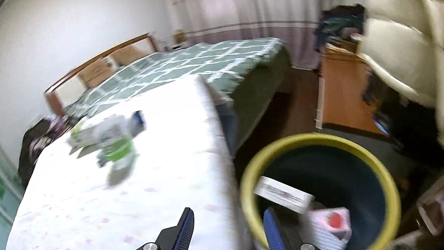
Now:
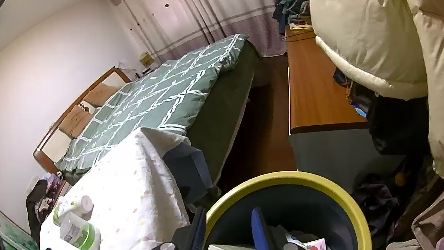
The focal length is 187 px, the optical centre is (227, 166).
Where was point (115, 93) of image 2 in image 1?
[142, 58]
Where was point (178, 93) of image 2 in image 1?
[214, 70]
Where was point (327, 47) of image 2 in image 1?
[375, 63]
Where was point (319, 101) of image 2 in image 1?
[348, 110]
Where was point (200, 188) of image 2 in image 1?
hidden
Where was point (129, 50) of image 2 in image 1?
[165, 23]
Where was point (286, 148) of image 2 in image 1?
hidden
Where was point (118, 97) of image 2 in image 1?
[144, 62]
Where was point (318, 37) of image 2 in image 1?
[366, 55]
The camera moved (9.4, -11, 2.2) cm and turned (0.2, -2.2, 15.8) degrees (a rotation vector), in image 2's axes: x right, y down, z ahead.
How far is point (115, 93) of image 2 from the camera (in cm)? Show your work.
Match in image 1: (142, 58)
Lens distortion: too large to triangulate
Depth ≈ 206.9 cm
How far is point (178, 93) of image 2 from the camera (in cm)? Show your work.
Match in image 1: (214, 70)
Lens distortion: too large to triangulate
Depth ≈ 98.7 cm
